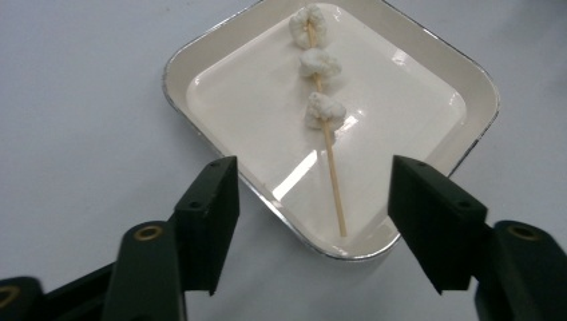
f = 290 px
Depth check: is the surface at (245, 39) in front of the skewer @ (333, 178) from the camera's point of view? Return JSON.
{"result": false}
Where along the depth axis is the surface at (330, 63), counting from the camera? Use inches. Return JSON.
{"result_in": 7.1}
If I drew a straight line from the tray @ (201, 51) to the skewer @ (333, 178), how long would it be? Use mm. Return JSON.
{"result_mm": 107}
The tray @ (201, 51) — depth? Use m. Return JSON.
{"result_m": 0.170}
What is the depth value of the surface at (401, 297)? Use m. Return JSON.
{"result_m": 0.134}
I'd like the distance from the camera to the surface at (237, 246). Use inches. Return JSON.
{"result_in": 5.5}
